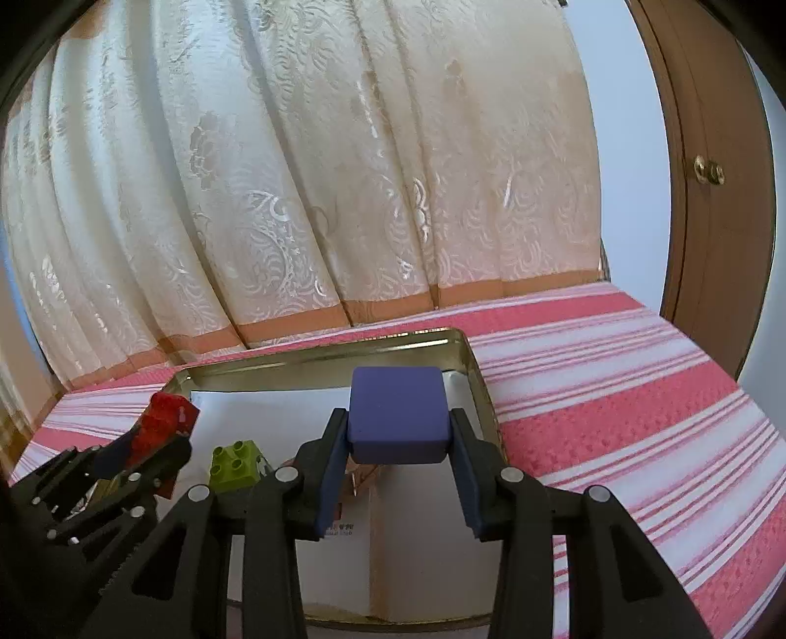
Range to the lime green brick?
about 15.0 centimetres
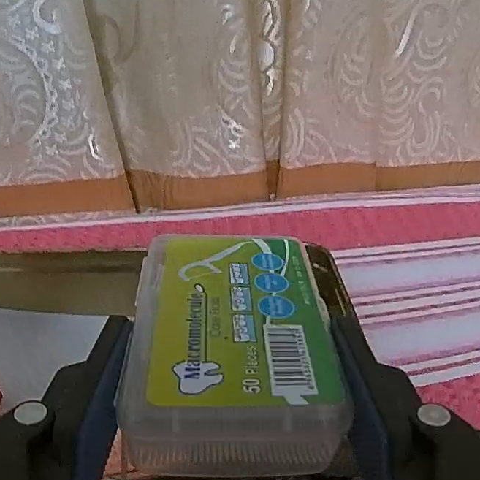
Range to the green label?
about 10.8 centimetres
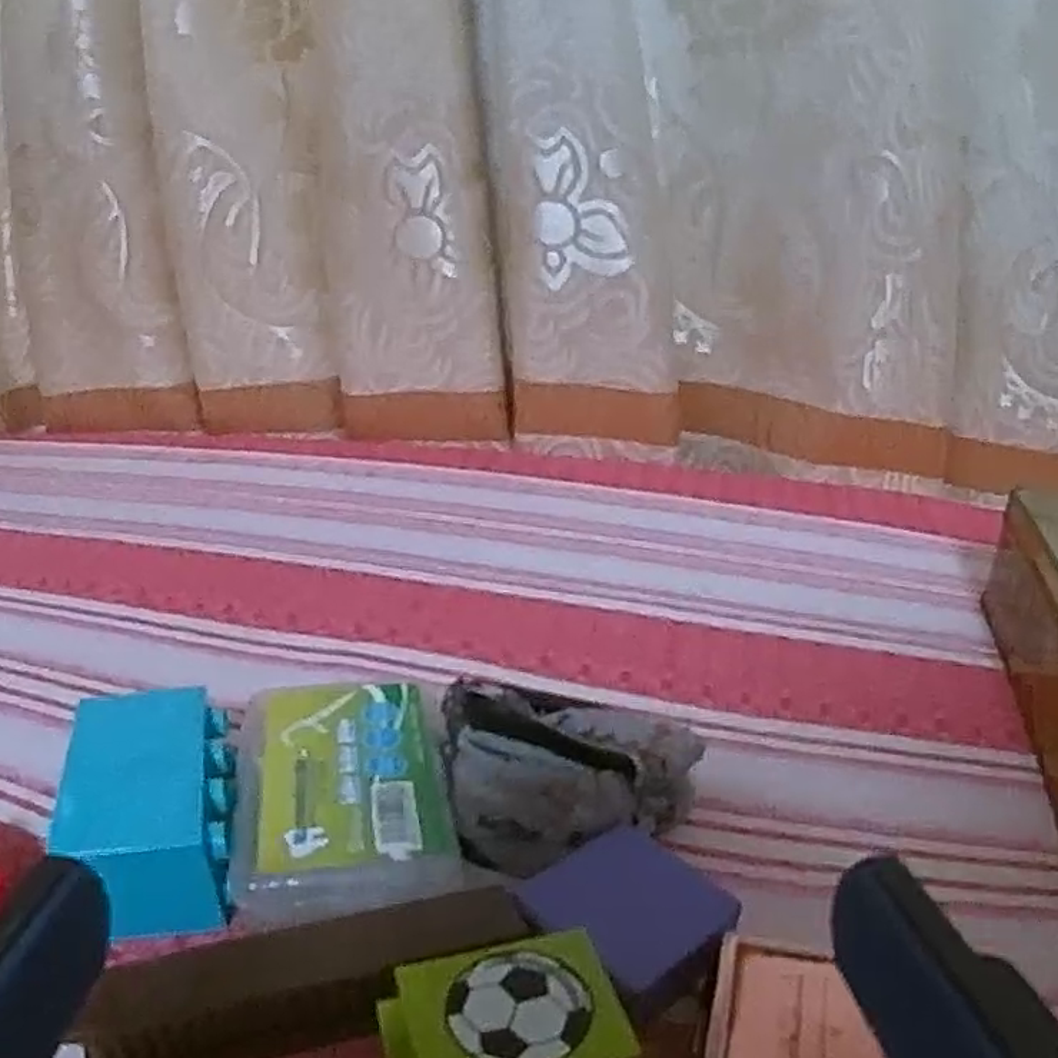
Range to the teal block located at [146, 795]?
about 19.6 centimetres
